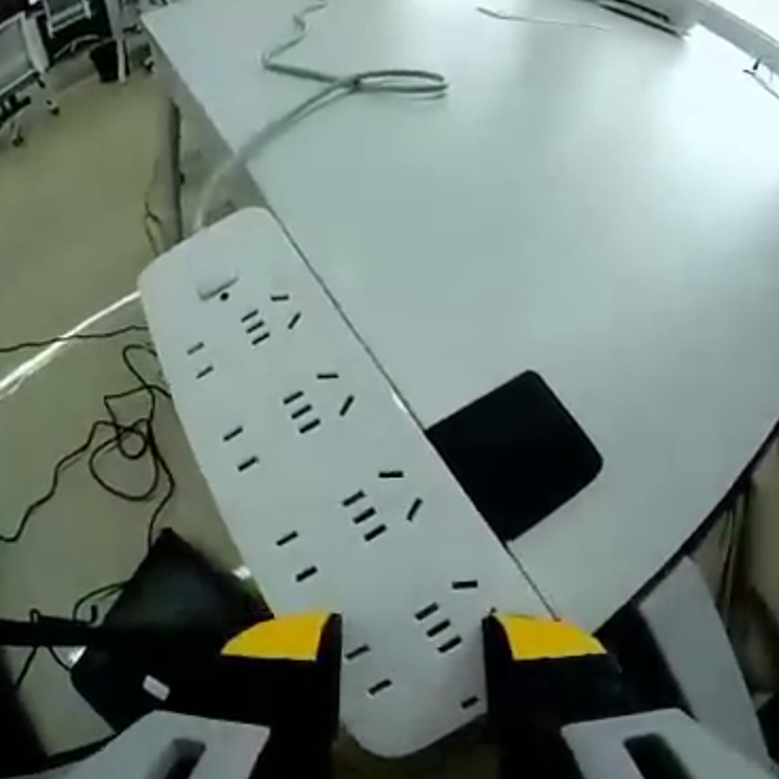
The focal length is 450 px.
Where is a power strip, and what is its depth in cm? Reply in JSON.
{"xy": [349, 521], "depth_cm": 13.5}
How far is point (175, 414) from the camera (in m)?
0.937
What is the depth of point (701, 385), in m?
0.181
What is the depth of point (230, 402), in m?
0.151
